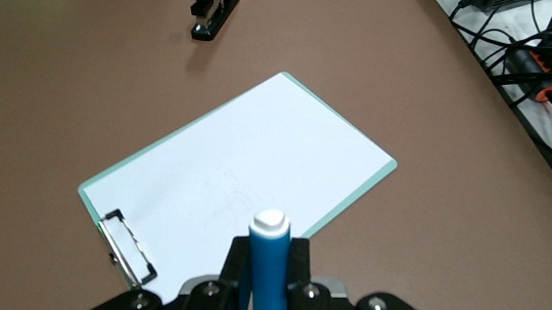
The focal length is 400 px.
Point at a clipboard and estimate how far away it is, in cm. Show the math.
Location: (170, 207)
Edges: (111, 256), (349, 124)
Apparent span = √((349 - 111)² + (256 - 124)²) = 272 px
Physical span ≈ 30.8 cm
Distance from the camera = focal length · physical span / apparent span = 400 · 30.8 / 272 = 45.3 cm
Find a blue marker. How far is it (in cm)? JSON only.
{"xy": [270, 227], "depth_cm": 14.2}
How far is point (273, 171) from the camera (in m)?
0.47
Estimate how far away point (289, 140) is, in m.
0.50
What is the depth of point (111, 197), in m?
0.45
